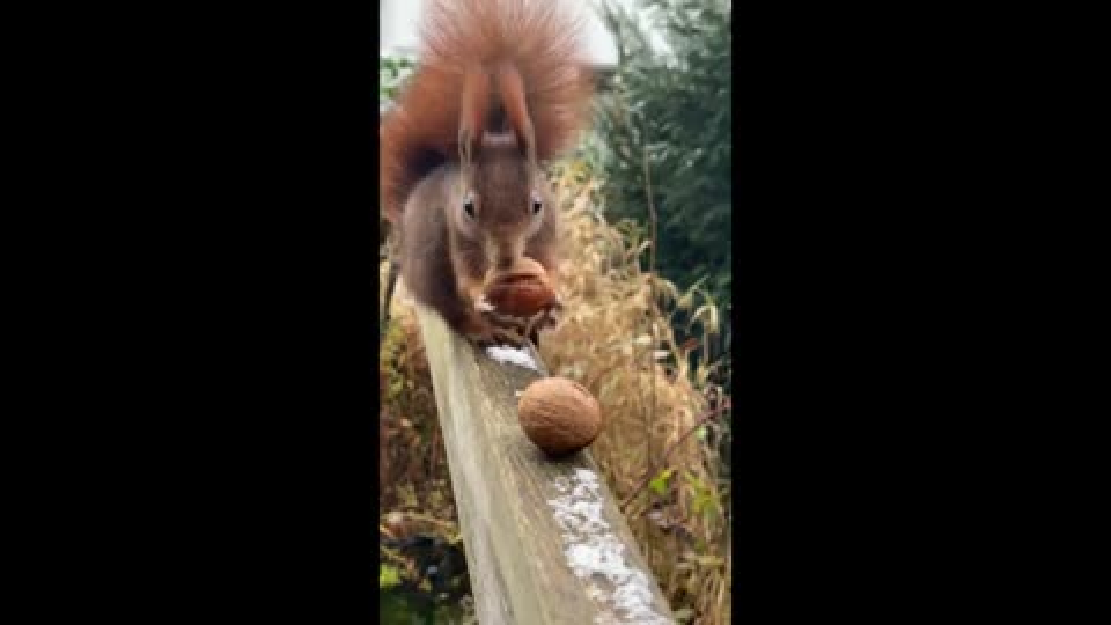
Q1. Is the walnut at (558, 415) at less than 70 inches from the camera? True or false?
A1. True

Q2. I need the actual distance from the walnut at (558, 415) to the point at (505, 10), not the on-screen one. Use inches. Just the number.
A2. 7.3

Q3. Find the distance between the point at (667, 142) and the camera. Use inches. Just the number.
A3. 34.4

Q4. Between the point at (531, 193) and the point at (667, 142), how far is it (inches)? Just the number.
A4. 2.5

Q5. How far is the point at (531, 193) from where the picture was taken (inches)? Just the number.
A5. 34.6

